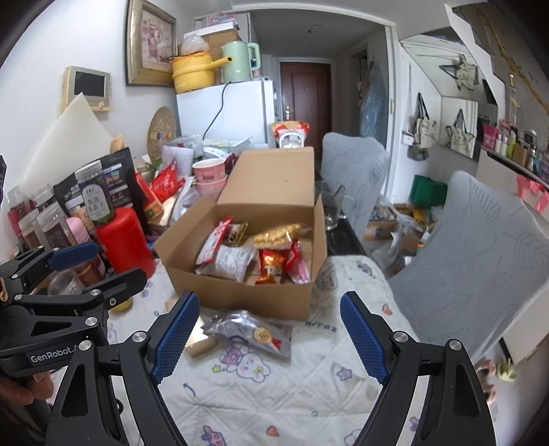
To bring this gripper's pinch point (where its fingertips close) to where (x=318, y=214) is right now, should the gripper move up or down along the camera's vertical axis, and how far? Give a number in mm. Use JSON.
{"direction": "up", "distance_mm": 73}

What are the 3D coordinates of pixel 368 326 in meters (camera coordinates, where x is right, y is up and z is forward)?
(0.043, -0.041, 0.079)

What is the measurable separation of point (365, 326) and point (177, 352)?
0.086 meters

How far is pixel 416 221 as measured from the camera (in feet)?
5.435

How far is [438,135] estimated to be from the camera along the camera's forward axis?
1.428m

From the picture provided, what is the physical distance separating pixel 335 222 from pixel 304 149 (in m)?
0.247

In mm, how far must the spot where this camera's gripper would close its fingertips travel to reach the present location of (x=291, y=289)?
150

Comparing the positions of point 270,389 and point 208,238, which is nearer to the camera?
point 270,389

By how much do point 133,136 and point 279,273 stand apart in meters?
0.817

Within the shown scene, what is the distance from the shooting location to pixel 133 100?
621 millimetres

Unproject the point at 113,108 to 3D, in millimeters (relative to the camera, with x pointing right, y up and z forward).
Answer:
(-578, 461, 512)

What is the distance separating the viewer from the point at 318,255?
0.292 meters

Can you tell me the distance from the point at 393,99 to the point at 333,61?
223.4 cm

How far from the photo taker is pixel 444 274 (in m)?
0.434

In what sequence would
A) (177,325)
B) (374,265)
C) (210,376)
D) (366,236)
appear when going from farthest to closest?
(366,236), (374,265), (210,376), (177,325)

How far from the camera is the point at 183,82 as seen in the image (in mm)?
791

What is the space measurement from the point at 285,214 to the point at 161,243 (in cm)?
27.4

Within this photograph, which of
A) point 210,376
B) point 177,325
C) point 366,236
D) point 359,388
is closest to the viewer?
point 177,325

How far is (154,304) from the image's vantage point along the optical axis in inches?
13.66

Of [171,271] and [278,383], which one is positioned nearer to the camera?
[278,383]

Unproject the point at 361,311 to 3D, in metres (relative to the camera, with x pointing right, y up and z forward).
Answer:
(0.044, -0.037, 0.090)

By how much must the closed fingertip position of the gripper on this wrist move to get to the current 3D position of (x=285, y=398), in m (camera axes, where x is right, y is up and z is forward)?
(0.018, -0.171, 0.079)

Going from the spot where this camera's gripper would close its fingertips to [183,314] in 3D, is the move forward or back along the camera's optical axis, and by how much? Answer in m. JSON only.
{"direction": "back", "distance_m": 0.038}

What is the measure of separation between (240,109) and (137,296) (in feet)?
3.092

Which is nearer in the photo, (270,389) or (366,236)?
(270,389)

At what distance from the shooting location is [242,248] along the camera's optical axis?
16.34 inches

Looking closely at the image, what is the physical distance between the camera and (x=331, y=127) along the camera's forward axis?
11.160 ft
